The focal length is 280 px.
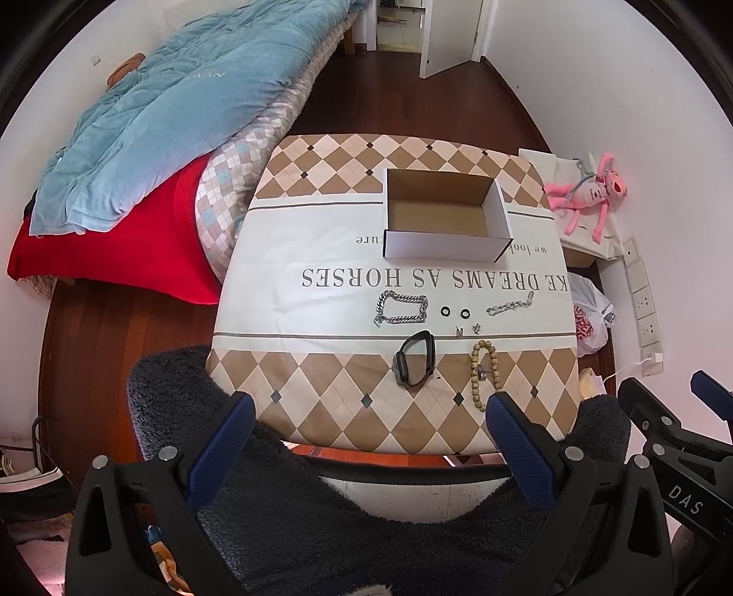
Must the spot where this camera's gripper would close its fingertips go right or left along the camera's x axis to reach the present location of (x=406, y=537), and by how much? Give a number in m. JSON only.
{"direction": "right", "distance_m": 0.044}

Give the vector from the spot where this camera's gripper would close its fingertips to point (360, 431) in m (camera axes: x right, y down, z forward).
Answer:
(-0.010, 0.117, 0.205)

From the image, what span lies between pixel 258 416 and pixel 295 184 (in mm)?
391

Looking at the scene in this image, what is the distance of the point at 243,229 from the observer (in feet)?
1.43

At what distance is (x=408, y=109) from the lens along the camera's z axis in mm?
1210

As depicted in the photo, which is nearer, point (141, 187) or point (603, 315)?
point (141, 187)

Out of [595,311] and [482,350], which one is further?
[595,311]

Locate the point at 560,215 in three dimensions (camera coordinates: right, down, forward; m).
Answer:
(0.645, -0.325, 0.748)

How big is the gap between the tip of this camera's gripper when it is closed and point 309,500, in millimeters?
246

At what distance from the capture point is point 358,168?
0.47 metres

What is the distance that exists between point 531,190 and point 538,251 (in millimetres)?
152

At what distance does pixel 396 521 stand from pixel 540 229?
523 mm

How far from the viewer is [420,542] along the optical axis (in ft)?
0.78

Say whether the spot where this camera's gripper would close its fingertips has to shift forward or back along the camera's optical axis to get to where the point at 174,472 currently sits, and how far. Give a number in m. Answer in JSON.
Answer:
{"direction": "back", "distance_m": 0.072}

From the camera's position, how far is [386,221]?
0.35 m

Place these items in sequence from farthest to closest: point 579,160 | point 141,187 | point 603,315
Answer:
point 579,160 > point 603,315 > point 141,187

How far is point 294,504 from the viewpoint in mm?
260

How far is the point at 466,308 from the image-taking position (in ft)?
1.27

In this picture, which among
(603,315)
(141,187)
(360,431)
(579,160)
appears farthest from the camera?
(579,160)

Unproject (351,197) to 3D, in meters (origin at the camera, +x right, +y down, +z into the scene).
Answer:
(-0.030, -0.193, 0.450)

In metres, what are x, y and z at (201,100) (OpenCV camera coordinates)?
(-0.336, -0.424, 0.369)

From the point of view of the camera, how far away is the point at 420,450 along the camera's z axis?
12.85 inches

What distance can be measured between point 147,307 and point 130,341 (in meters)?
0.16

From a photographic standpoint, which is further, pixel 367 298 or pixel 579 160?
pixel 579 160

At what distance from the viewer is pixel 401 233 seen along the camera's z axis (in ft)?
1.15

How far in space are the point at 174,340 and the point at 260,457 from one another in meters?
0.77

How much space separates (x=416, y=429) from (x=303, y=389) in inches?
6.15
